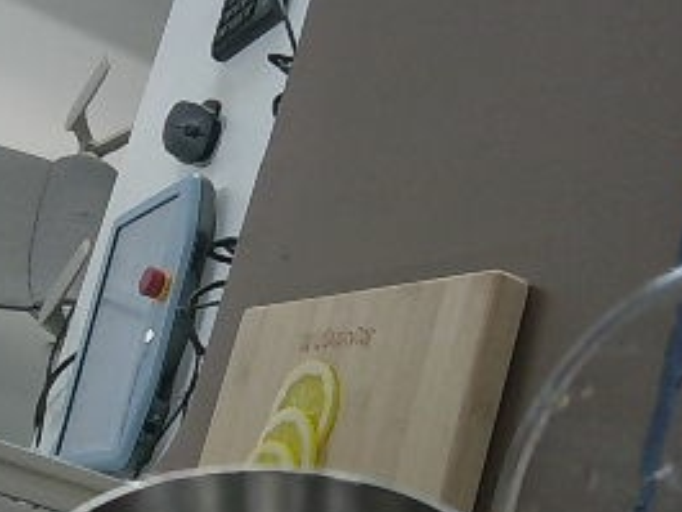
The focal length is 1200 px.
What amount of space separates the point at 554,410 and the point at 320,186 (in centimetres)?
57.2

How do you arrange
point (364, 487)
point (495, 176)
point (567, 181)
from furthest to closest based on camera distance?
1. point (495, 176)
2. point (567, 181)
3. point (364, 487)

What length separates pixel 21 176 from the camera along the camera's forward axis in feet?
7.79

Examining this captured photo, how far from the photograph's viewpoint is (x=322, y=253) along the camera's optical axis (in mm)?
692

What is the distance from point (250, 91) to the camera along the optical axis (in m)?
1.20

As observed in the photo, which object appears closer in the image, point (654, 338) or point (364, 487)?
point (654, 338)

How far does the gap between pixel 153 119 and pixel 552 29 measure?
3.100 ft

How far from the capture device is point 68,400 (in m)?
1.23

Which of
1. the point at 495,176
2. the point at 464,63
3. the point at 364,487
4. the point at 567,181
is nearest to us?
the point at 364,487

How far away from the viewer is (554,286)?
50.3 cm

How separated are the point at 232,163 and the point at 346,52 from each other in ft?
1.37

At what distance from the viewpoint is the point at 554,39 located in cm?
57.3

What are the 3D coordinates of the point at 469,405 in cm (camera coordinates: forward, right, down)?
(49.6, 5.2, 6.1)

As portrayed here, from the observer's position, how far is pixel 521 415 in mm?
491

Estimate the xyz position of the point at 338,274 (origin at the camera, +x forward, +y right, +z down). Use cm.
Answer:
(66.6, -0.2, 1.0)

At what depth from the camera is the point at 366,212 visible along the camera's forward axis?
0.67 meters

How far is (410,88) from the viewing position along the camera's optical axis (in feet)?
2.22

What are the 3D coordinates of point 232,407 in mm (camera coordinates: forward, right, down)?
(676, -61, 86)

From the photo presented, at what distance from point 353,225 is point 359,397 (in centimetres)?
13.7

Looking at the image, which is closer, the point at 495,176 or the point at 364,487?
the point at 364,487

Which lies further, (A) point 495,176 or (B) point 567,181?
(A) point 495,176

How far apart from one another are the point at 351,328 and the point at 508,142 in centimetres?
11.4

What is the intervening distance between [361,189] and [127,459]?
1.544ft
